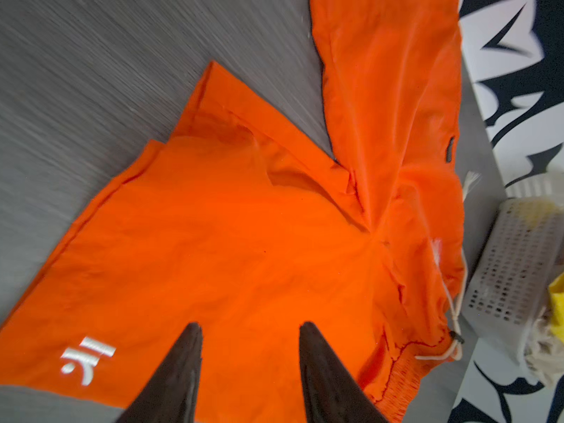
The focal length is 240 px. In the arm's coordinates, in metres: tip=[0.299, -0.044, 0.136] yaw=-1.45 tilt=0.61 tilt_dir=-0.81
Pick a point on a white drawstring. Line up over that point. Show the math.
White drawstring: pixel (454, 351)
Where the gripper would land: (174, 252)
Offset right in the picture ≈ 0.371 m
Offset up in the picture ≈ -0.178 m
Picture right, in the arm's axes = (cos(yaw), sin(yaw)) = (cos(-1.45), sin(-1.45)) = (0.121, -0.993)
Picture up, in the arm's axes = (-sin(yaw), cos(yaw)) = (0.993, 0.121)
Move = offset right * picture right + offset up * picture up = 0.371 * (0.121, -0.993) + (-0.178) * (0.993, 0.121) = (-0.132, -0.390) m
Goal = tip + move = (0.299, -0.044) + (-0.132, -0.390) = (0.167, -0.434) m
Distance to move = sqrt((-0.132)^2 + (-0.390)^2) = 0.412 m
Lined up to begin with (within 0.02 m)? 0.412 >= 0.02, so no
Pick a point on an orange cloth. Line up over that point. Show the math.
Orange cloth: pixel (247, 237)
Where the gripper would land: (174, 252)
Offset right in the picture ≈ 0.070 m
Offset up in the picture ≈ 0.005 m
Picture right, in the arm's axes = (cos(yaw), sin(yaw)) = (cos(-1.45), sin(-1.45)) = (0.121, -0.993)
Picture up, in the arm's axes = (-sin(yaw), cos(yaw)) = (0.993, 0.121)
Move = offset right * picture right + offset up * picture up = 0.070 * (0.121, -0.993) + 0.005 * (0.993, 0.121) = (0.013, -0.069) m
Goal = tip + move = (0.299, -0.044) + (0.013, -0.069) = (0.312, -0.113) m
Distance to move = sqrt(0.013^2 + (-0.069)^2) = 0.070 m
Lined up to begin with (within 0.02 m)? 0.070 >= 0.02, so no
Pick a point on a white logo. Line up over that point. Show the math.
White logo: pixel (88, 360)
Where the gripper would land: (174, 252)
Offset right in the picture ≈ -0.065 m
Offset up in the picture ≈ -0.068 m
Picture right, in the arm's axes = (cos(yaw), sin(yaw)) = (cos(-1.45), sin(-1.45)) = (0.121, -0.993)
Picture up, in the arm's axes = (-sin(yaw), cos(yaw)) = (0.993, 0.121)
Move = offset right * picture right + offset up * picture up = -0.065 * (0.121, -0.993) + (-0.068) * (0.993, 0.121) = (-0.075, 0.056) m
Goal = tip + move = (0.299, -0.044) + (-0.075, 0.056) = (0.224, 0.012) m
Distance to move = sqrt((-0.075)^2 + 0.056^2) = 0.094 m
Lined up to begin with (within 0.02 m)? 0.094 >= 0.02, so no
